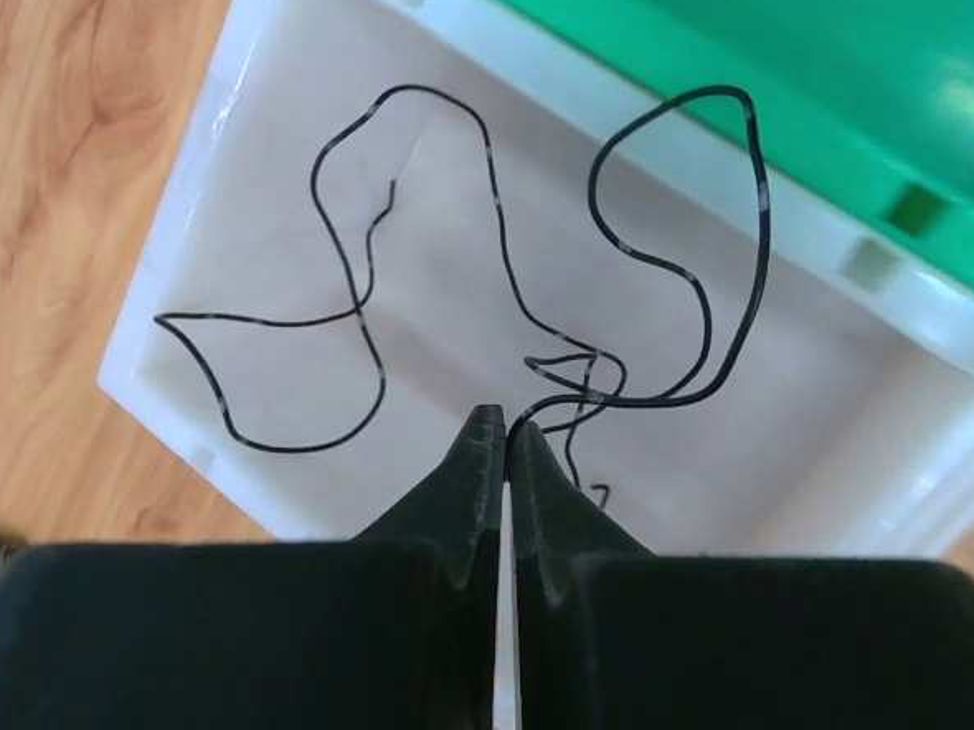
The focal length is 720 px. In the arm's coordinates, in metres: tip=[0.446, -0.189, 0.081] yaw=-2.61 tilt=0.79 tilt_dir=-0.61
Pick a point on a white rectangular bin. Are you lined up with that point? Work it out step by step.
White rectangular bin: at (895, 400)
Going straight down, the gripper lands at: (593, 373)
Gap right in the image ≈ 0.076 m
Gap up in the image ≈ 0.004 m
Image right, in the arm's axes = (cos(yaw), sin(yaw)) = (cos(-2.61), sin(-2.61)) = (-0.862, -0.507)
Image up, in the arm's axes = (-sin(yaw), cos(yaw)) = (0.507, -0.862)
Move = gap right × image right + gap up × image up = 0.076 × (-0.862, -0.507) + 0.004 × (0.507, -0.862) = (-0.063, -0.042) m
New position = tip + move = (0.446, -0.189) + (-0.063, -0.042) = (0.383, -0.231) m
Distance to move = √((-0.063)² + (-0.042)²) = 0.076 m
Lined up (within 0.02 m)? 0.076 ≥ 0.02, so no
